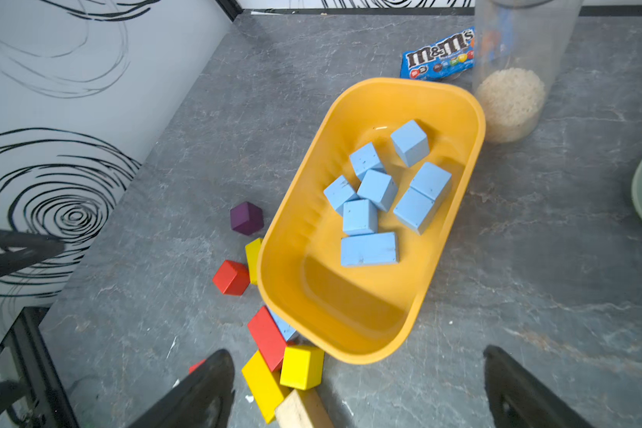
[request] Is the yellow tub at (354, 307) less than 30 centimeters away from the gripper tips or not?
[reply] Yes.
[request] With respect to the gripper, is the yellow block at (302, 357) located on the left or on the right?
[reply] Left.
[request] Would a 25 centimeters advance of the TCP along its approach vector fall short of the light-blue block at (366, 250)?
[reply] No.
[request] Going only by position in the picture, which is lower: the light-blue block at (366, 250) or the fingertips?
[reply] The fingertips.
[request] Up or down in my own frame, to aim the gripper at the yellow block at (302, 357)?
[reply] Down.
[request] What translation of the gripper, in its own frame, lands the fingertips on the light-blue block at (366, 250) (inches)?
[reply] Right 0.3 inches; down 2.6 inches; forward 6.5 inches.
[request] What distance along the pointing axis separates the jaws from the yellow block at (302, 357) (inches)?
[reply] Approx. 3.9 inches.
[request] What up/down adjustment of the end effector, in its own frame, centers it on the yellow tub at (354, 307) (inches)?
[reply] Down 4.6 inches.
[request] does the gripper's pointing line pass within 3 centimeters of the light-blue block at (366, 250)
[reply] No.
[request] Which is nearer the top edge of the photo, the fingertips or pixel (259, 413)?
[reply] The fingertips.
